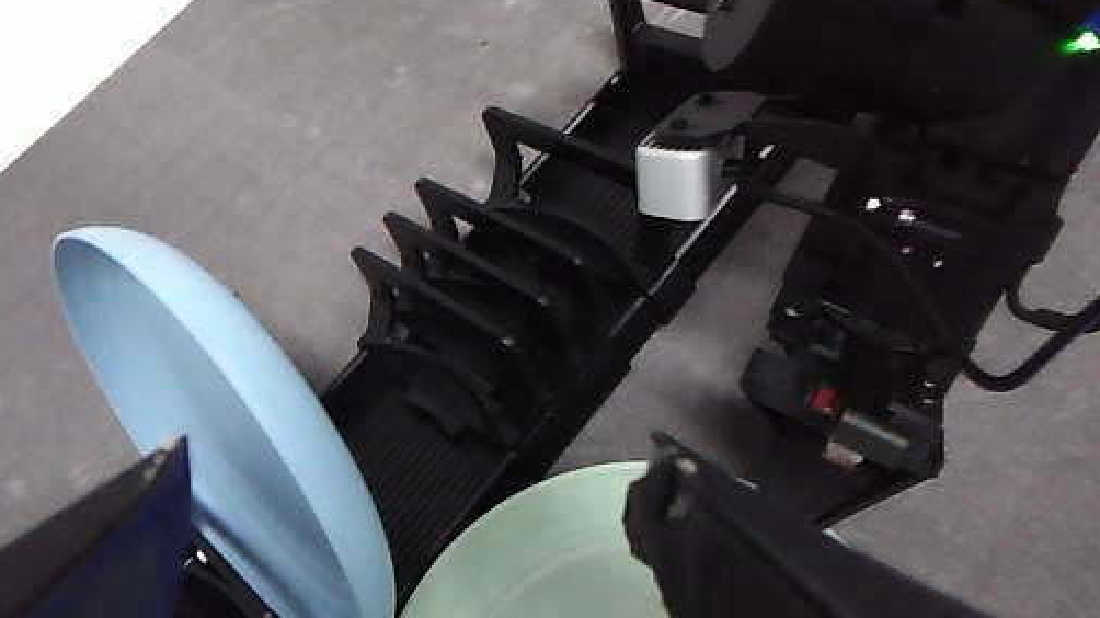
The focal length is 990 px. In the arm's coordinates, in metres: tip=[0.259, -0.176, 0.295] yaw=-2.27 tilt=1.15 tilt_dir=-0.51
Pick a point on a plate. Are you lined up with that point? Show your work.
Plate: pixel (277, 542)
Going straight down, the gripper lands: below the image
Offset right in the image ≈ -0.170 m
Offset up in the image ≈ 0.143 m
Image right, in the arm's axes = (cos(yaw), sin(yaw)) = (cos(-2.27), sin(-2.27)) = (-0.644, -0.765)
Image up, in the arm's axes = (-sin(yaw), cos(yaw)) = (0.765, -0.644)
Move = offset right × image right + offset up × image up = -0.170 × (-0.644, -0.765) + 0.143 × (0.765, -0.644) = (0.219, 0.038) m
Goal = tip + move = (0.259, -0.176) + (0.219, 0.038) = (0.478, -0.138) m
Distance to move = √(0.219² + 0.038²) = 0.222 m
Lined up (within 0.02 m)? 0.222 ≥ 0.02, so no
